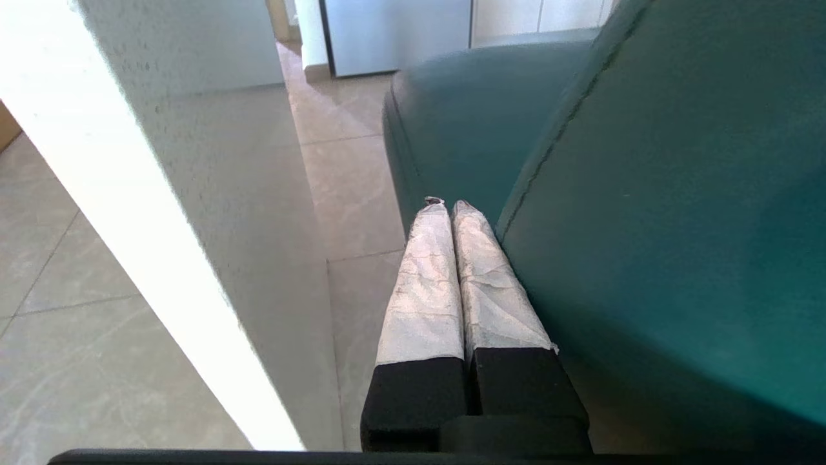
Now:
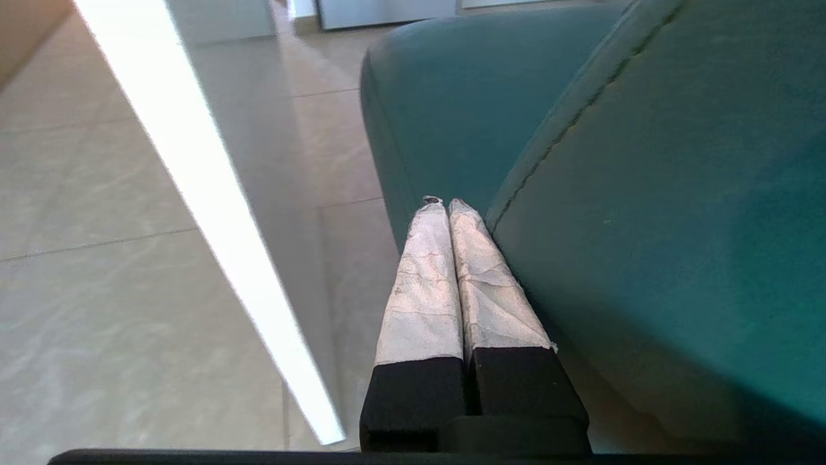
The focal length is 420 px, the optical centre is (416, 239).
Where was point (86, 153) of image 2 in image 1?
hidden
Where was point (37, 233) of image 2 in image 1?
[33, 289]
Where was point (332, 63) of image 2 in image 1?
[344, 110]
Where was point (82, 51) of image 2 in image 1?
hidden
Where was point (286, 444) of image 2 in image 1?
out of view
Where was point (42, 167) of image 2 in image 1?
[46, 218]
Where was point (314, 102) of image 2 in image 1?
[324, 149]
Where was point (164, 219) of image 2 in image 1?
hidden
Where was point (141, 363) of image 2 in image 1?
[129, 440]
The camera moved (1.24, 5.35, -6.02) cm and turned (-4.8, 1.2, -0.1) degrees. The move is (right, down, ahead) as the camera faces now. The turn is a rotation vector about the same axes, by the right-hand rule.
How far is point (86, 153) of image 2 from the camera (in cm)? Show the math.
In image 1: hidden, so can't triangulate
Depth by eye: about 132.0 cm
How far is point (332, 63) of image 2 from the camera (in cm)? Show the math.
In image 1: (344, 110)
Lens distortion: small
Corrected for the turn = (344, 110) rotated by (4.8, -1.2, 0.1) degrees = (333, 70)
Disparity in y = 70 - 63 = 7 px, too small to triangulate
Depth by eye: about 173.8 cm
